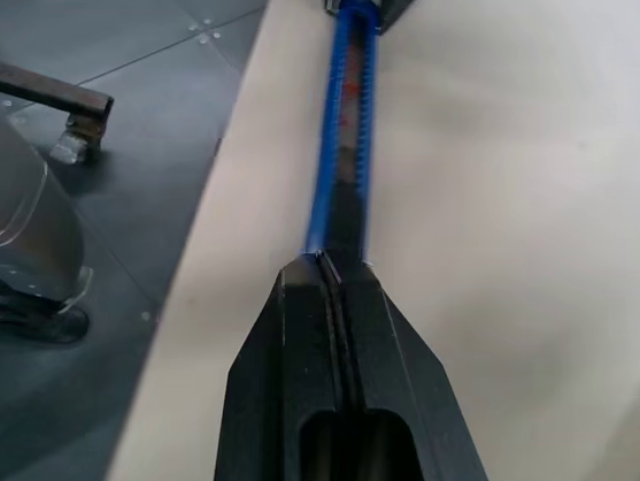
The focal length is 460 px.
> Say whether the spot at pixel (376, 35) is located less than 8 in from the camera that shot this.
Yes
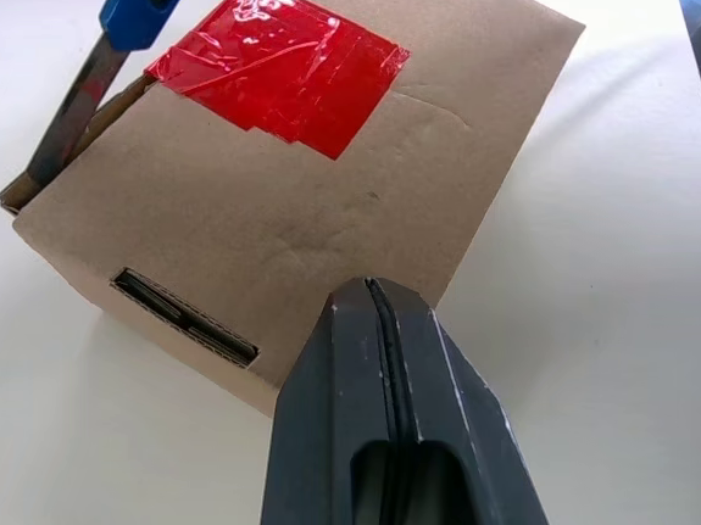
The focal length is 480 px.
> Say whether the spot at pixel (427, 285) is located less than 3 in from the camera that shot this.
No
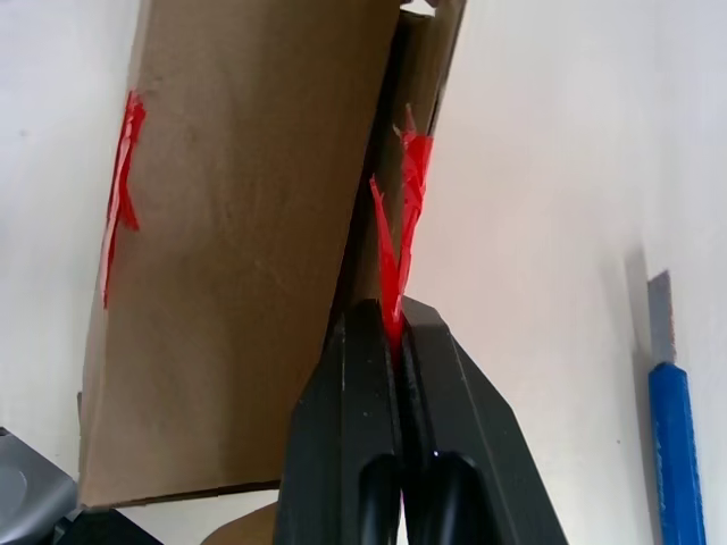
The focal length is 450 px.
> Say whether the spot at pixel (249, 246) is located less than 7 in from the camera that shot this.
Yes
